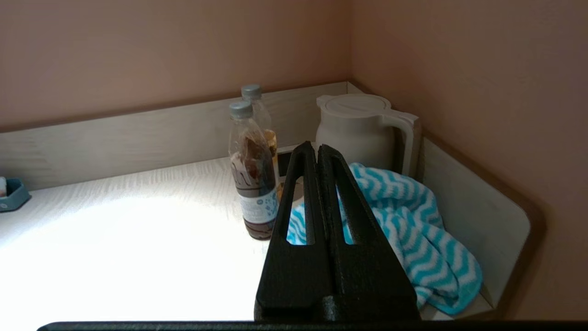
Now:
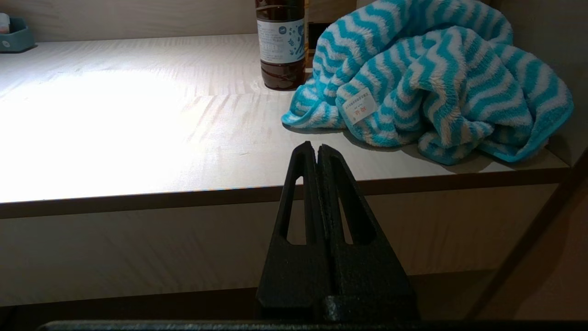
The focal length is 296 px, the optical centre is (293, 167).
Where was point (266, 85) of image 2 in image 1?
[250, 235]
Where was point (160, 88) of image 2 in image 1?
[158, 249]
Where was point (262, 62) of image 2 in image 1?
[245, 220]
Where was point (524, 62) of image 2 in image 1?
[444, 242]
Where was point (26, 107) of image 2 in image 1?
[39, 292]
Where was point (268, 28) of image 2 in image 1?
[247, 201]
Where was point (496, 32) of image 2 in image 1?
[424, 200]
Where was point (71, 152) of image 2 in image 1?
out of view
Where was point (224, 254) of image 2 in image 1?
out of view
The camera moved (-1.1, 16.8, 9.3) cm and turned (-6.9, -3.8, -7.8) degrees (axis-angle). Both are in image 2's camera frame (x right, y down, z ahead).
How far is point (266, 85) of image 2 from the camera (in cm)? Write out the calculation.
Same point in image 1: (250, 235)
Lens distortion: small
With the camera's turn undone = (250, 235) rotated by (6.9, 3.8, 7.8) degrees = (264, 193)
Parallax in y = 193 - 85 = 108 px
Pixels from centre = 193 - 167 = 26 px
Depth = (focal length * move down - pixels from centre * move ahead) / parallax = (296 * 16.8 - 26 * 9.3) / 108 = (4972.8 - 241.8) / 108 = 4731 / 108 = 43.8 cm
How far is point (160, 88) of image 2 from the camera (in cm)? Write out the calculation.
Same point in image 1: (158, 249)
Lens distortion: small
With the camera's turn undone = (158, 249) rotated by (6.9, 3.8, 7.8) degrees = (177, 193)
Parallax in y = 193 - 88 = 105 px
Pixels from centre = 193 - 167 = 26 px
Depth = (focal length * move down - pixels from centre * move ahead) / parallax = (296 * 16.8 - 26 * 9.3) / 105 = (4972.8 - 241.8) / 105 = 4731 / 105 = 45.1 cm
